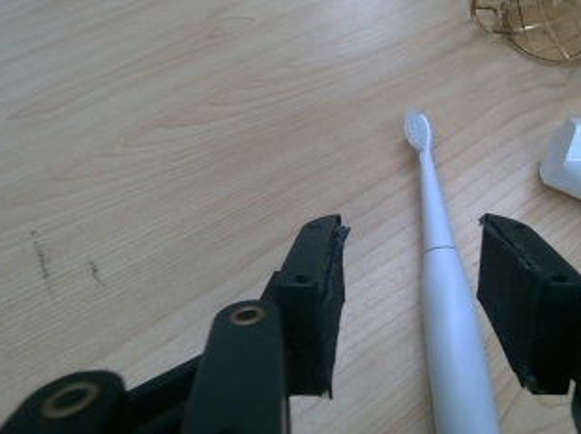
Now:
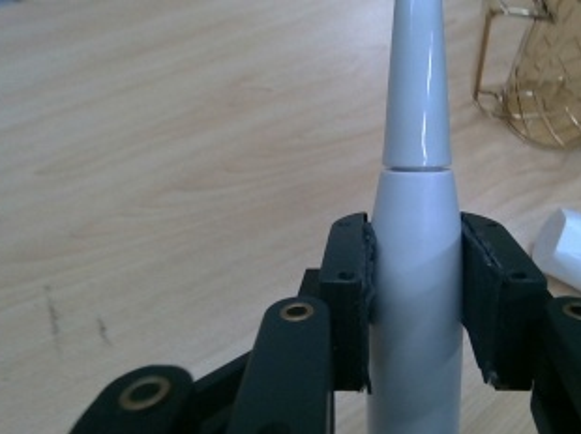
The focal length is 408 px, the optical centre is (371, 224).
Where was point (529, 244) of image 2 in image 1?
[536, 162]
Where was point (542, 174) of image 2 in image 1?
[547, 91]
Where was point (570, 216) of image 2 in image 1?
[580, 123]
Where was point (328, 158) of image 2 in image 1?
[319, 85]
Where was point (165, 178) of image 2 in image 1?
[147, 116]
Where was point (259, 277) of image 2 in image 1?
[254, 210]
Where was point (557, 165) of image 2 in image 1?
[563, 81]
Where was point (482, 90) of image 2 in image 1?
[480, 6]
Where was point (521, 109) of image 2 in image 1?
[524, 21]
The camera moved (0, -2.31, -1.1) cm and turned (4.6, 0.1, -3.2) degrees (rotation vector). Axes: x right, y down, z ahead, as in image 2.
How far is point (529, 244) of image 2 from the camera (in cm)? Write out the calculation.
Match in image 1: (536, 162)
Lens distortion: small
With the camera's turn undone = (536, 162) rotated by (-4.6, -0.1, 3.2) degrees = (536, 204)
Disparity in y = 204 - 244 = -40 px
Pixels from centre = 204 - 224 = -20 px
Depth = (focal length × move down - pixels from centre × move ahead) / disparity = (408 × (-2.31) - (-20) × (-1.1)) / (-40) = (-942.48 - 22) / (-40) = -964.48 / (-40) = 24.1 cm
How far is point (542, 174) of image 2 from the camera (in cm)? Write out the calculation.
Match in image 1: (547, 91)
Lens distortion: small
With the camera's turn undone = (547, 91) rotated by (-4.6, -0.1, 3.2) degrees = (548, 136)
Disparity in y = 136 - 174 = -38 px
Pixels from centre = 136 - 224 = -88 px
Depth = (focal length × move down - pixels from centre × move ahead) / disparity = (408 × (-2.31) - (-88) × (-1.1)) / (-38) = (-942.48 - 96.8) / (-38) = -1039.28 / (-38) = 27.3 cm
